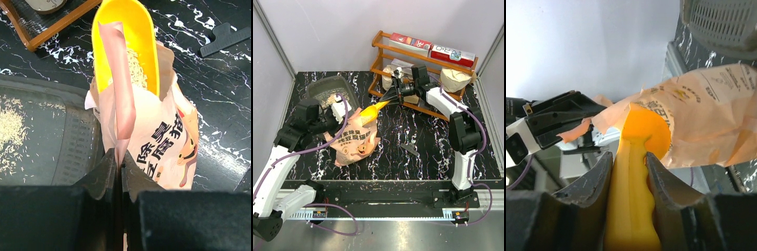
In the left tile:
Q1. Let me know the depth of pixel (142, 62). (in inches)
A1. 7.7 inches.

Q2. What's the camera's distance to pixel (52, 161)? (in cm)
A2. 41.4 centimeters.

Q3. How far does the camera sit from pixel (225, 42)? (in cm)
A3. 39.7 centimeters.

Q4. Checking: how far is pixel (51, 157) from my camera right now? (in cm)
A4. 41.6 centimeters.

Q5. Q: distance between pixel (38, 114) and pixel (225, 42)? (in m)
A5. 0.409 meters.

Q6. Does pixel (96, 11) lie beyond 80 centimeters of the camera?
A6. Nope.

